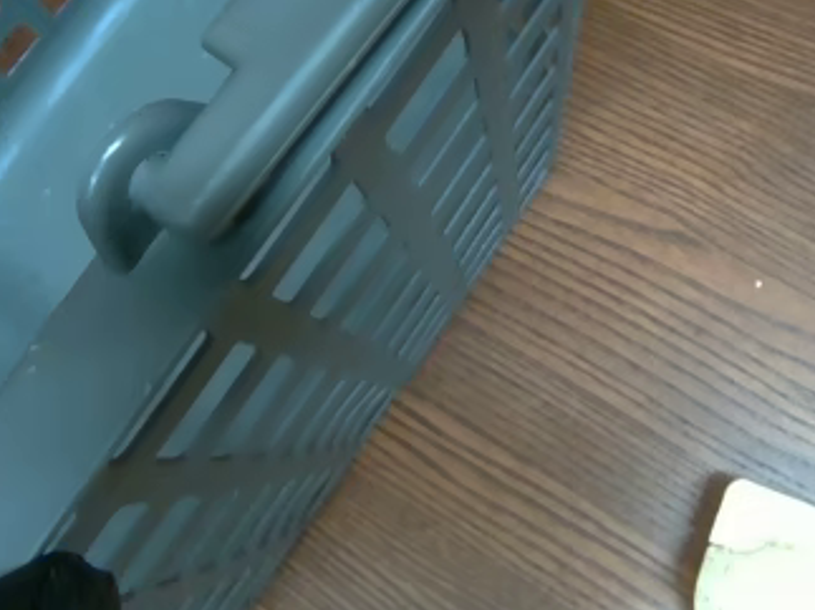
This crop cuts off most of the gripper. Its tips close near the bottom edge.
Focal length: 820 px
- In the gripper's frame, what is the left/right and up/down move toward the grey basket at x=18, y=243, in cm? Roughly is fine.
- 22 cm to the left, 7 cm down
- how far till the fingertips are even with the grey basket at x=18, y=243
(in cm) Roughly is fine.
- 28 cm
